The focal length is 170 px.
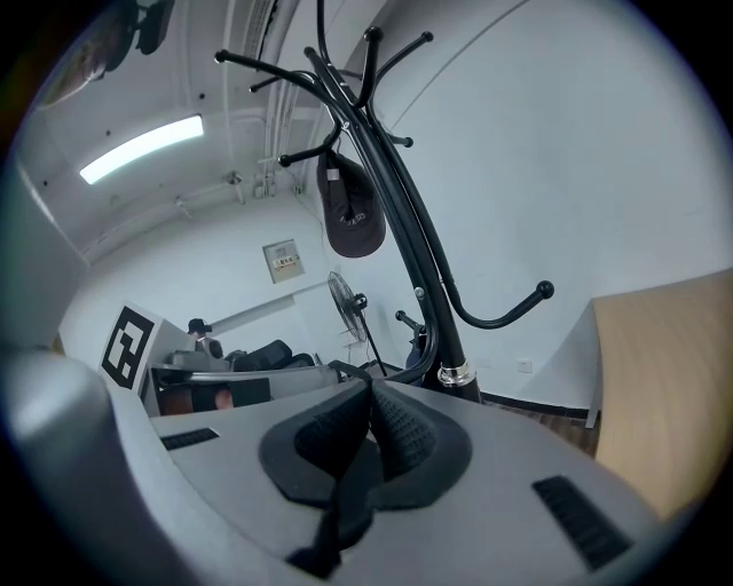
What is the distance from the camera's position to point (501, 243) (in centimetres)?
82.4

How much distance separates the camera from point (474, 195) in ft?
2.774

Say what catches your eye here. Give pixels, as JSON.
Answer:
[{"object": "black strap", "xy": [331, 515]}]

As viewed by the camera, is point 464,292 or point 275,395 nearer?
point 275,395

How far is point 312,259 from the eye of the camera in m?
2.872

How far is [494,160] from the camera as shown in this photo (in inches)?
26.32

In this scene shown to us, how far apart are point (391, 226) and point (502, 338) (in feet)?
4.145

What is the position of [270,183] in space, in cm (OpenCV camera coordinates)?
(-163.2, -190.6, 240.8)

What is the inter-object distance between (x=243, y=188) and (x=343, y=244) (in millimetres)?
3152

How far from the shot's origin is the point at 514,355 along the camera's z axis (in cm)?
95.3

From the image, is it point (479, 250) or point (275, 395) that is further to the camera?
point (479, 250)

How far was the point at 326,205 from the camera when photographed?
1.311 feet

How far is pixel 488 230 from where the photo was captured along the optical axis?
2.828 ft

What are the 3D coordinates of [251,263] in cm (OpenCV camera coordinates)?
(-182.1, -51.2, 240.4)

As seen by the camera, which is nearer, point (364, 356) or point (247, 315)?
point (247, 315)

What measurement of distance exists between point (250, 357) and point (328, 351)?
6.233 ft

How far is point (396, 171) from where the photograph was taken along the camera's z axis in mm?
199

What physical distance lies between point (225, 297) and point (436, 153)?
118.49 inches
